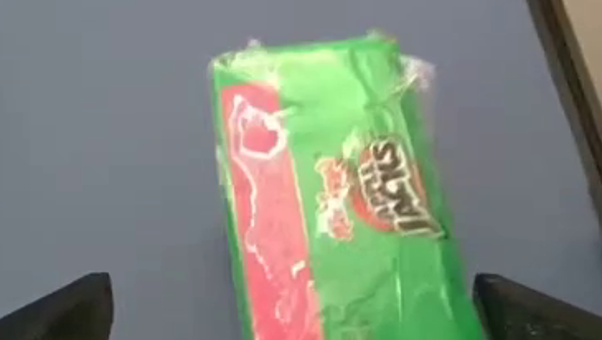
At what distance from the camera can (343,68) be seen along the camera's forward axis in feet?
0.356

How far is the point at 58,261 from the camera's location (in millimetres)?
208

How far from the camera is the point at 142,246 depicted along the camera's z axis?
21.6cm

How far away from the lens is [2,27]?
9.74 inches

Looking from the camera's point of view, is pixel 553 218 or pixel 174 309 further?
pixel 553 218

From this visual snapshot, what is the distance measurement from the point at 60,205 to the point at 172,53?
0.292 ft

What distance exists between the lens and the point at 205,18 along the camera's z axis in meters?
0.263

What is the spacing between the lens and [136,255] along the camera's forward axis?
8.43 inches

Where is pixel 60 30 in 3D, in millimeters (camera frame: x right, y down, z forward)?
(-116, -67, 251)

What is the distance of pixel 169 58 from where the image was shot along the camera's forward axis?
0.252m

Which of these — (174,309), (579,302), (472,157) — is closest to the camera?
(174,309)

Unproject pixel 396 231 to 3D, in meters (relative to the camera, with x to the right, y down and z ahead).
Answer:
(0.016, 0.011, 0.095)

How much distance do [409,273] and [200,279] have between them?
13.7cm

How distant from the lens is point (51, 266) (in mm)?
207

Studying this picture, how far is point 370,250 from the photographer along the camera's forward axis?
9.4 cm

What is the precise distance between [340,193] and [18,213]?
172 millimetres

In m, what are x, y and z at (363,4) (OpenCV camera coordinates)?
(0.031, -0.083, 0.279)

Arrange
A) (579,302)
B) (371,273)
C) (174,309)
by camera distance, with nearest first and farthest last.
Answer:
(371,273) → (174,309) → (579,302)

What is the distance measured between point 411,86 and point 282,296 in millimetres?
50

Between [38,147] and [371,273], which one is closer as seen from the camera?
[371,273]

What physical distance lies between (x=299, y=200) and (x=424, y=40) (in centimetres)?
19.9

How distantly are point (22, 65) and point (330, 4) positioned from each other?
0.153 m

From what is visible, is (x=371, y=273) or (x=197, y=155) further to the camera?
(x=197, y=155)
